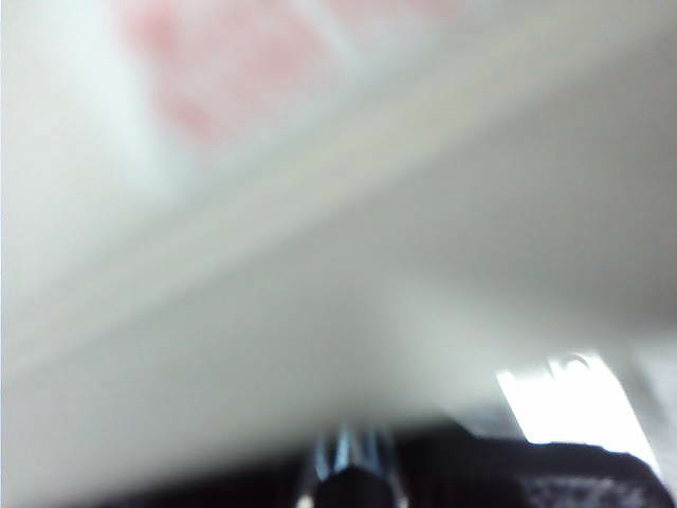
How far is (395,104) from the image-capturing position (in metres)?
0.207

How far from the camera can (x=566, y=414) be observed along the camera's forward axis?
0.726 ft

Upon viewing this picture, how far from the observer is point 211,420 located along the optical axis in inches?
3.29

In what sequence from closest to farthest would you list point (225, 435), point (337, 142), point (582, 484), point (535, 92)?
point (582, 484) < point (225, 435) < point (535, 92) < point (337, 142)

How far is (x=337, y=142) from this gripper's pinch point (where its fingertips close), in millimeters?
116

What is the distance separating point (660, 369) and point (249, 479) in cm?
19.6

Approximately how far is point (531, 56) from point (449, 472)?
0.540 feet

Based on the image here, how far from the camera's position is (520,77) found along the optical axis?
0.188 meters

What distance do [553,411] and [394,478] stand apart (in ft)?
0.513

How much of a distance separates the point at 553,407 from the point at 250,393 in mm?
179

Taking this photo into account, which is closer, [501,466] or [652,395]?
[501,466]

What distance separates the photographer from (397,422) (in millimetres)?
106

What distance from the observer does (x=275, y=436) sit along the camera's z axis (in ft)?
0.292

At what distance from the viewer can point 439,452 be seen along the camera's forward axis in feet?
0.263

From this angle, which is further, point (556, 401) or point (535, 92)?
point (556, 401)

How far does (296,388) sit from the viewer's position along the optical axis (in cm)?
10.5

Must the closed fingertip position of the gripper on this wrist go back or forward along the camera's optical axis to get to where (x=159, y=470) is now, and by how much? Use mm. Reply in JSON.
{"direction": "back", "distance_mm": 80}

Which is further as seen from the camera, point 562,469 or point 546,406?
point 546,406

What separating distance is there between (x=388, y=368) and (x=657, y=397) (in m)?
0.159

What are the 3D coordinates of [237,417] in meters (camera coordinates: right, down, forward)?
(-0.019, 0.029, 0.085)

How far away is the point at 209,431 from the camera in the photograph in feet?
0.263

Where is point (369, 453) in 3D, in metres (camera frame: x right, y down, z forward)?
(0.004, 0.036, 0.086)

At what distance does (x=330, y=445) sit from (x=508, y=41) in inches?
6.56

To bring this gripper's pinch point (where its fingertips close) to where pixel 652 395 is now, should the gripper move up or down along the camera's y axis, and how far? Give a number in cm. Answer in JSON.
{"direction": "down", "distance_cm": 3.6}

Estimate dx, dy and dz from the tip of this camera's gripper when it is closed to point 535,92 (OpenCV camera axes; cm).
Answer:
(7.4, -8.9, 5.4)

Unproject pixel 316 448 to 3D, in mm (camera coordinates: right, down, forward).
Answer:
(-5, 33, 82)

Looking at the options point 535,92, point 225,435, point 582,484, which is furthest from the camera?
point 535,92
